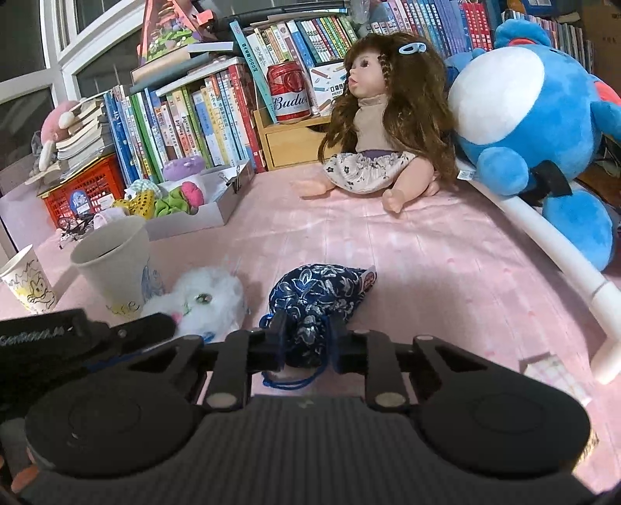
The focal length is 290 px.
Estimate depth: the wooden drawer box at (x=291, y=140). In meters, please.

0.52 m

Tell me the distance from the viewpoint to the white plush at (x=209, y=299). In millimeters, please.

185 mm

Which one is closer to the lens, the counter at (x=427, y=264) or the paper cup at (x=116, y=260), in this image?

the paper cup

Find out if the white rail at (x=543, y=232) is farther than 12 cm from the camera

yes

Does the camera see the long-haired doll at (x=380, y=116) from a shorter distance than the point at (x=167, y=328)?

no

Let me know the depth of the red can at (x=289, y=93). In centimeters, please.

46 cm

